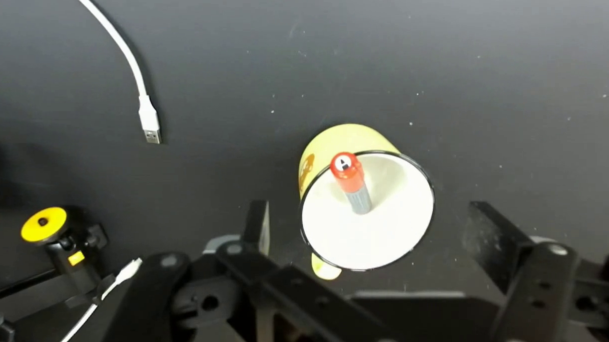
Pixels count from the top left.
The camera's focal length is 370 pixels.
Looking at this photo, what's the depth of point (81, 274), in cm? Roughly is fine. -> 32 cm.
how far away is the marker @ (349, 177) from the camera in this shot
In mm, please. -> 224 mm.
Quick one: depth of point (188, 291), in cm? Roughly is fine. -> 10 cm.
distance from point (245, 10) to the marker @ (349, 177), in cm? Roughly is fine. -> 16 cm.
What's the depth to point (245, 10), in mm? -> 281 mm.
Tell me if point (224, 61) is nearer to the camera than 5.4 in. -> Nope.
